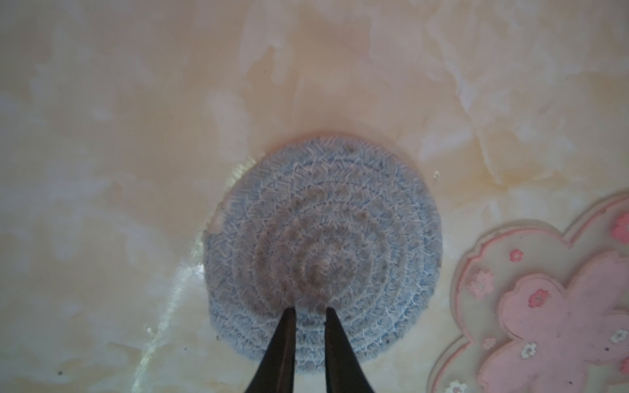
Where along the depth axis is the point at x=521, y=271, counting from the camera? (Unit: centimeters) Round it. Say it as you would aloud.
Eleven centimetres

Looking at this photo, is the point at x=499, y=261 or the point at x=331, y=45 farther from where the picture was taken?
The point at x=499, y=261

What distance is there between the point at x=521, y=271 and the point at x=182, y=362? (Unit: centimeters) Round it. Say it as you would aloud.
Seventeen centimetres

